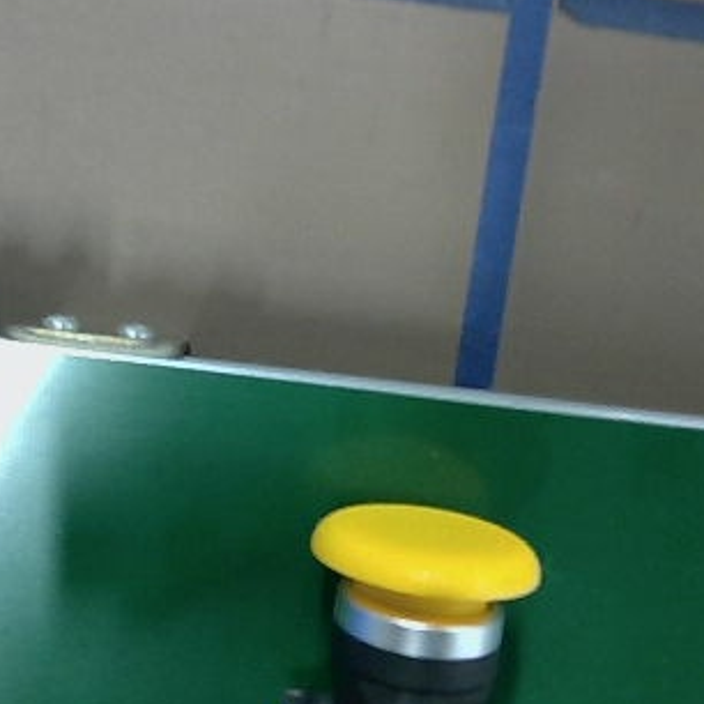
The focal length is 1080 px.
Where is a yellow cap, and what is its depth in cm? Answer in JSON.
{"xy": [417, 562], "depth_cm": 20.7}
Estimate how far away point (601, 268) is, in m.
0.279
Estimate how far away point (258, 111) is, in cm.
27.5
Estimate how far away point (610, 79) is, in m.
0.275
